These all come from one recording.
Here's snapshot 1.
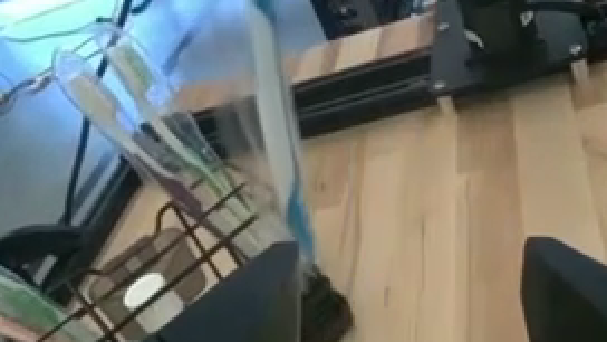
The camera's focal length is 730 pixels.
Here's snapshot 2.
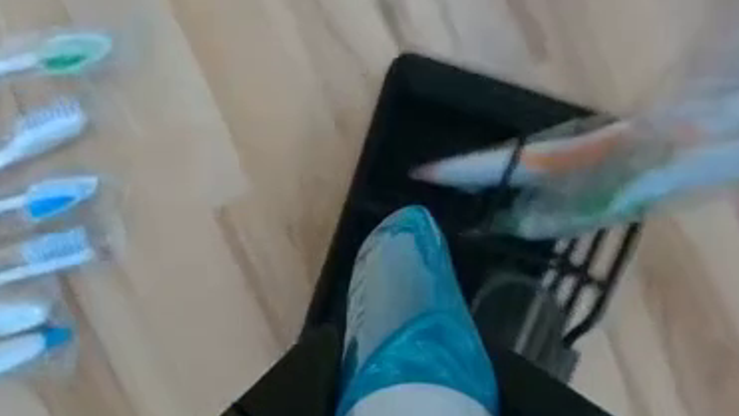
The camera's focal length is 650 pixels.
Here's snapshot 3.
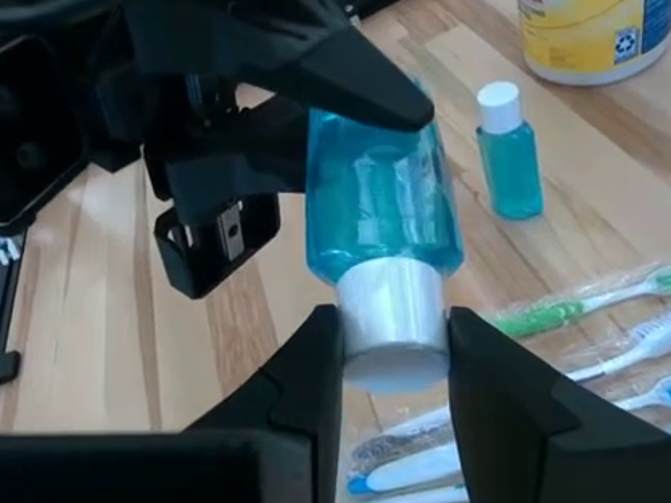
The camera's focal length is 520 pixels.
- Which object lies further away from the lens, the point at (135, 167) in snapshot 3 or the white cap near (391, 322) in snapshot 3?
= point at (135, 167) in snapshot 3
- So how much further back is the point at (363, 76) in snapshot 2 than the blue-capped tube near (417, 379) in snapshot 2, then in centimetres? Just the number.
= 19.1
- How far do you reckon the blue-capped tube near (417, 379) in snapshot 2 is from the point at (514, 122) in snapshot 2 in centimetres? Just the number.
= 18.6
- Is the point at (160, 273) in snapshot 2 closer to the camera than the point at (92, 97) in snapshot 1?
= Yes
